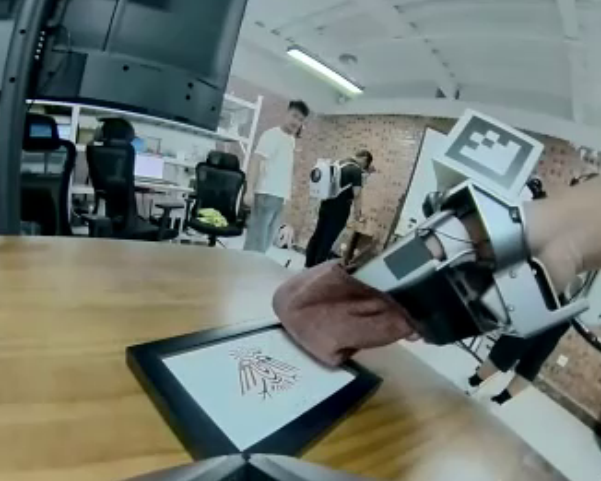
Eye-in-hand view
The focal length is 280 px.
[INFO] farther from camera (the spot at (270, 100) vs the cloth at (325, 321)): The spot at (270, 100)
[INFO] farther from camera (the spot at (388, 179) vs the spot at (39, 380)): The spot at (388, 179)
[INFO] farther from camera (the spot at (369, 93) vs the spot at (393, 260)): The spot at (369, 93)
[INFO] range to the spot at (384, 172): 3.85m
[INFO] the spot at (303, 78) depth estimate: 4.05m
